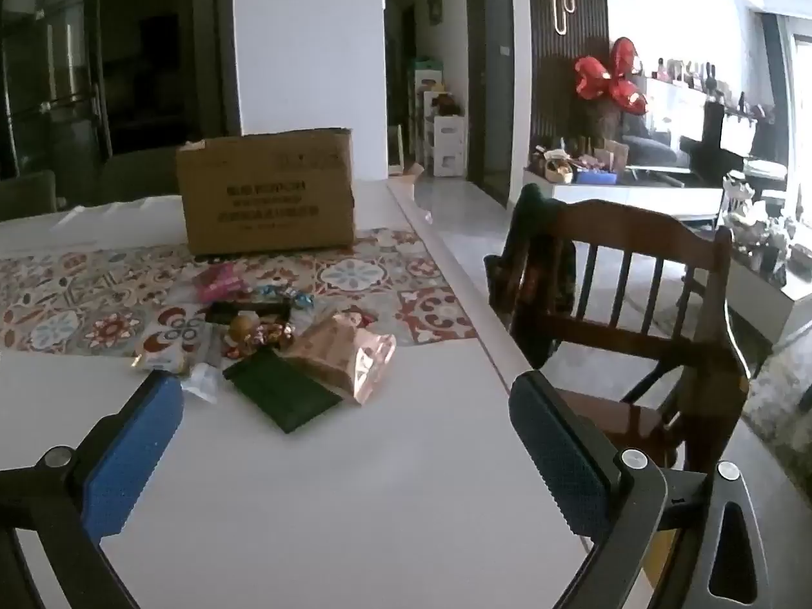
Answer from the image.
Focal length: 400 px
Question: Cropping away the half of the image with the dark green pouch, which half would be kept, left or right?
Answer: right

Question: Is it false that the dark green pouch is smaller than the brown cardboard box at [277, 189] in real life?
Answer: no

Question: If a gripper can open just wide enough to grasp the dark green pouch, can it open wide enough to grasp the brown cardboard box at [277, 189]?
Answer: no

